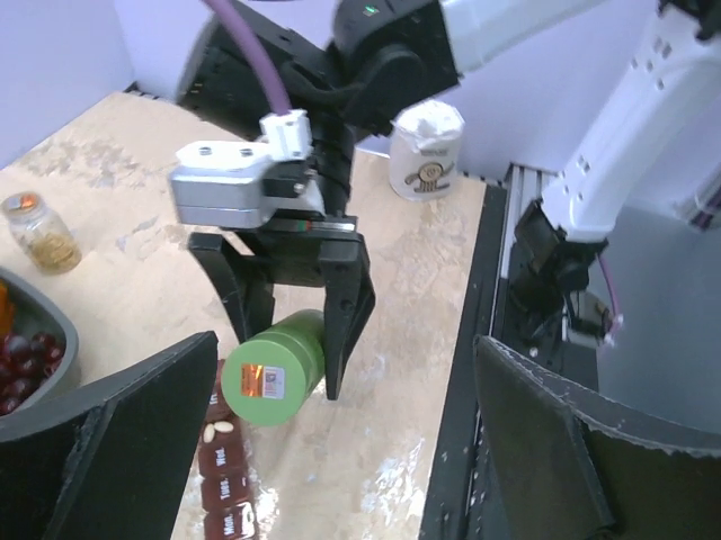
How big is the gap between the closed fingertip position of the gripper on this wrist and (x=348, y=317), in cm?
12.0

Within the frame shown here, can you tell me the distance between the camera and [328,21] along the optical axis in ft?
2.191

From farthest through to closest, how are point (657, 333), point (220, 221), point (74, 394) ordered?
point (657, 333) > point (220, 221) > point (74, 394)

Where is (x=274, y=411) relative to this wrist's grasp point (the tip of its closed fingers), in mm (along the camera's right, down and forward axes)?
(-43, 52, 94)

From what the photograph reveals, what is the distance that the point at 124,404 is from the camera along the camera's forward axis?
92 mm

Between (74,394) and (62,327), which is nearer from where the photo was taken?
(74,394)

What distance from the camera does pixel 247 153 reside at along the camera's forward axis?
19.6 cm

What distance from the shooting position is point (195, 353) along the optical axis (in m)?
0.129

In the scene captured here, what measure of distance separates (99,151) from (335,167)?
0.590 m

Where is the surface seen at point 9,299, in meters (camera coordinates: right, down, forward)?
(-0.373, 0.027, 0.451)

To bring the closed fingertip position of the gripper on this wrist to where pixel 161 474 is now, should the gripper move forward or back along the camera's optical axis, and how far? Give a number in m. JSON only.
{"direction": "back", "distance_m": 0.040}

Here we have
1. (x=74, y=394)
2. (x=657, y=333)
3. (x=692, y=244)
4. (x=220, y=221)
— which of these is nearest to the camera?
(x=74, y=394)

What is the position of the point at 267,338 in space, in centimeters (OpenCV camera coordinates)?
(-5.6, 3.6, 24.7)

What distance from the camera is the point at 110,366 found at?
46.5 centimetres

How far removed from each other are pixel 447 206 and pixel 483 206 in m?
0.059

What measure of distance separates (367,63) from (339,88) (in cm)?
2.4

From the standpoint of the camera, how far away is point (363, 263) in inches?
10.01

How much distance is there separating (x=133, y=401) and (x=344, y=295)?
16.9 centimetres

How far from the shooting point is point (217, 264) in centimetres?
25.4

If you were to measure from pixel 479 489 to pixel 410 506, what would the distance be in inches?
2.68

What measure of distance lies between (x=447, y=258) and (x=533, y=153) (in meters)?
0.276

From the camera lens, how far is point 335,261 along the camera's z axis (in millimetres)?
234

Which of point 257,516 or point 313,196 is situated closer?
point 313,196

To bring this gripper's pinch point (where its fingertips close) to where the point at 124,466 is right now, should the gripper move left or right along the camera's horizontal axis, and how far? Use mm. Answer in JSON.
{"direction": "left", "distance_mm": 43}

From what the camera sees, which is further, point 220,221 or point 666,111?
point 666,111

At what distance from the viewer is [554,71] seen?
63.2cm

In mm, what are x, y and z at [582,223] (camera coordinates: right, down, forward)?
(205, -48, 416)
